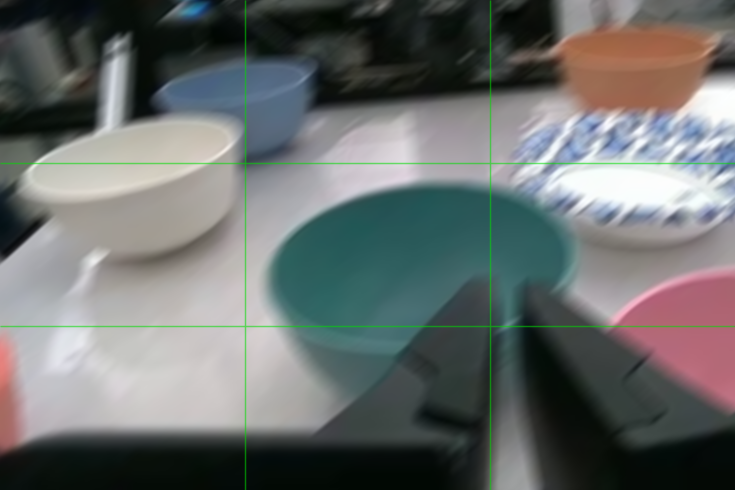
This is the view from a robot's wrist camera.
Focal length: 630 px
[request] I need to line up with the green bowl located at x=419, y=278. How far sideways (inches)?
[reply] Left: 1.0 inches
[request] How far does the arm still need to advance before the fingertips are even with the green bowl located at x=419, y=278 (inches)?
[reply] 9.8 inches
